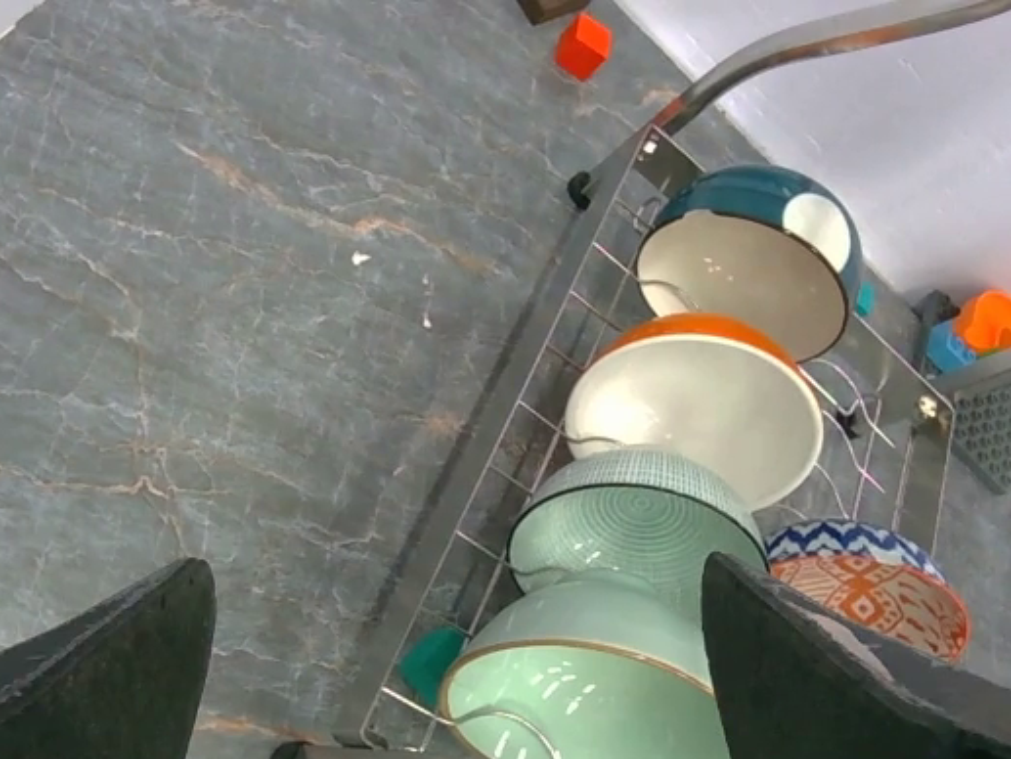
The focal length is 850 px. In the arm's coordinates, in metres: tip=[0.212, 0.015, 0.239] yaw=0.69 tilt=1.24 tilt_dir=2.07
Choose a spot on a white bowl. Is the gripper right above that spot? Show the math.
White bowl: at (691, 392)
Going straight down, the gripper lands at: (176, 671)
Gap right in the picture ~ 0.198 m
Gap up in the picture ~ 0.125 m
Picture right, in the arm's axes = (cos(yaw), sin(yaw)) = (cos(0.69), sin(0.69)) = (0.771, 0.637)
Picture up, in the arm's axes = (-sin(yaw), cos(yaw)) = (-0.637, 0.771)
Move = gap right * picture right + gap up * picture up = 0.198 * (0.771, 0.637) + 0.125 * (-0.637, 0.771) = (0.073, 0.223) m
Target = tip + move = (0.212, 0.015) + (0.073, 0.223) = (0.285, 0.238) m
Length of the move = sqrt(0.073**2 + 0.223**2) = 0.235 m
Lined up (within 0.02 m)? 0.235 >= 0.02, so no
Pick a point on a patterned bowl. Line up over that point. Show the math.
Patterned bowl: at (880, 595)
Going straight down, the gripper lands at: (176, 671)
Gap right in the picture ~ 0.296 m
Gap up in the picture ~ 0.036 m
Picture right, in the arm's axes = (cos(yaw), sin(yaw)) = (cos(0.69), sin(0.69)) = (0.771, 0.637)
Picture up, in the arm's axes = (-sin(yaw), cos(yaw)) = (-0.637, 0.771)
Move = gap right * picture right + gap up * picture up = 0.296 * (0.771, 0.637) + 0.036 * (-0.637, 0.771) = (0.205, 0.216) m
Target = tip + move = (0.212, 0.015) + (0.205, 0.216) = (0.417, 0.231) m
Length of the move = sqrt(0.205**2 + 0.216**2) = 0.298 m
Lined up before the move (within 0.02 m)? 0.298 >= 0.02, so no
